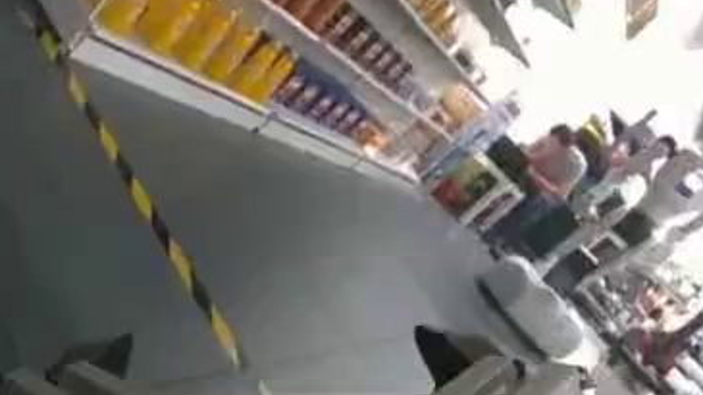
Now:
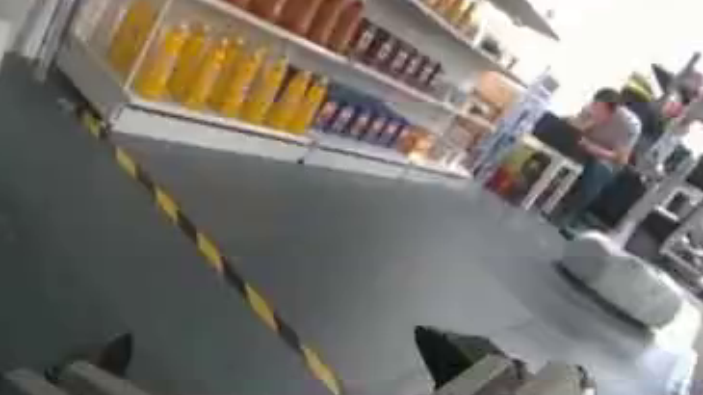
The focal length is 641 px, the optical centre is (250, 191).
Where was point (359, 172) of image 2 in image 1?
[311, 153]
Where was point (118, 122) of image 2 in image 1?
[76, 50]
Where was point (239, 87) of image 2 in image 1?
[208, 43]
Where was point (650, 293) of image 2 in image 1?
[557, 325]
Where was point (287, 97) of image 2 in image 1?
[254, 63]
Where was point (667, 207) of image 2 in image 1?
[591, 248]
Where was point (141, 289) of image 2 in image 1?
[61, 222]
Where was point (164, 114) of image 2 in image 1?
[126, 53]
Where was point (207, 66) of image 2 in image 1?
[179, 14]
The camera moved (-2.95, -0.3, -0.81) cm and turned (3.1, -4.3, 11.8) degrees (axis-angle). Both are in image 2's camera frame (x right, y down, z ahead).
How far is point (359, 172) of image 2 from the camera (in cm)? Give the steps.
Match in image 1: (311, 153)
Lens distortion: small
With the camera's turn undone = (311, 153) rotated by (-3.1, 4.3, -11.8) degrees = (354, 171)
Parallax in x = 354 - 359 = -5 px, too small to triangulate
Depth by eye ~ 309.5 cm
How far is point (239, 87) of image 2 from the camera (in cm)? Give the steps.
Match in image 1: (208, 43)
Lens distortion: small
With the camera's turn undone = (208, 43) rotated by (-3.1, 4.3, -11.8) degrees = (231, 86)
Parallax in x = 231 - 239 = -8 px, too small to triangulate
Depth by eye ~ 198.6 cm
